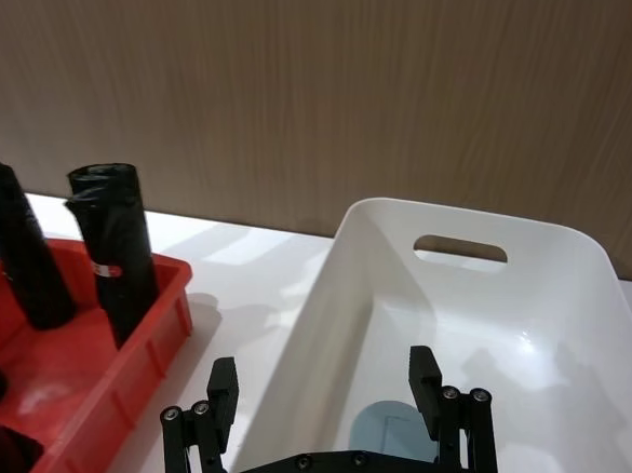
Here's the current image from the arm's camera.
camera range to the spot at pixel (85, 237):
30.8cm.
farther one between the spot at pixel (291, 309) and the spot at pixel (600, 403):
The spot at pixel (291, 309).
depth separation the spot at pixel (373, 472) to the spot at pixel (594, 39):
21.7cm.
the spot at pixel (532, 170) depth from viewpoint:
40.4cm.
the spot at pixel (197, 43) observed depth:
41.2cm.
